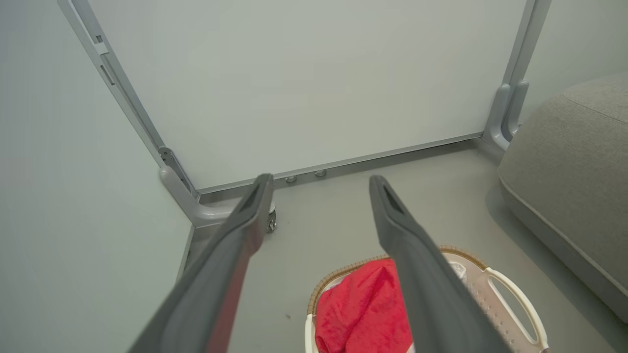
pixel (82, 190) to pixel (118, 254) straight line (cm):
11.0
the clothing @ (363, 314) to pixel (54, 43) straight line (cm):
56.1
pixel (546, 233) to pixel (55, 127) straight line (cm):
83.5
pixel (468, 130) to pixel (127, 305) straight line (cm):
93.5
